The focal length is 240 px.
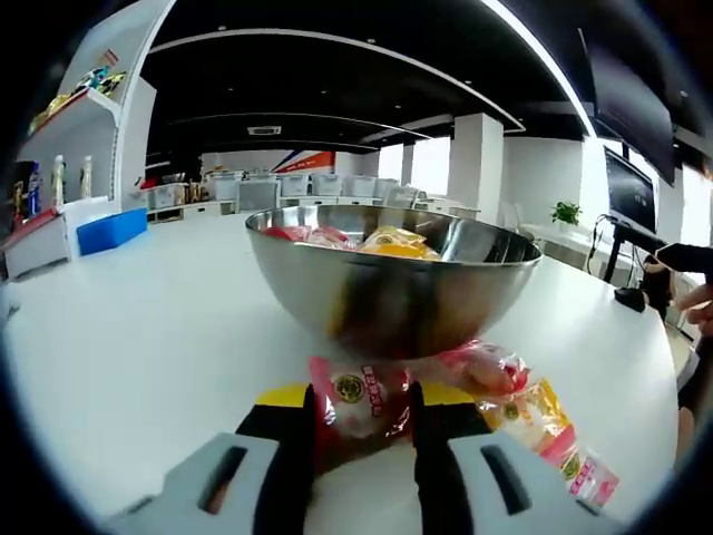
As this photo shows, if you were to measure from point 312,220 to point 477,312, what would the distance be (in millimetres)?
171

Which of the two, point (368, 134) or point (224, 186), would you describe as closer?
point (224, 186)

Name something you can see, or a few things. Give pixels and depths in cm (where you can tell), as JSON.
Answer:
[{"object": "table", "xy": [134, 346]}, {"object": "steel bowl", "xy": [392, 295], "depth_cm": 7.9}, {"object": "red marshmallow packet", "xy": [359, 399], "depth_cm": 9.3}]

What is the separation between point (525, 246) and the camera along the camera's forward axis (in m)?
0.136

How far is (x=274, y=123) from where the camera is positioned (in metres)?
4.799

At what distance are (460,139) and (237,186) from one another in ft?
12.779

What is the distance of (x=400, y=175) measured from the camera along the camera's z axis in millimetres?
5719

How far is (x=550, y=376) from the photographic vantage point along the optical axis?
12.4 cm

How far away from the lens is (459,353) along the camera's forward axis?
0.449 feet

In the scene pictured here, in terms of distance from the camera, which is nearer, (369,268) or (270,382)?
(369,268)

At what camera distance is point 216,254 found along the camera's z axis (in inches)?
13.51

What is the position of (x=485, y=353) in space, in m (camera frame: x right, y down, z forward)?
(0.079, 0.054, 0.133)

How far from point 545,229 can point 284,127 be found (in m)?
6.291

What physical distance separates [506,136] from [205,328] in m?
5.633

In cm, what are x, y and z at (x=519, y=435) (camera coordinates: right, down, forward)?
(7.2, 7.6, 7.1)

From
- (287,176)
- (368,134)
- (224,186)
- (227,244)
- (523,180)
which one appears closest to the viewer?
(227,244)

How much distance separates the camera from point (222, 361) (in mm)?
130

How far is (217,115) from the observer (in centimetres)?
339.3
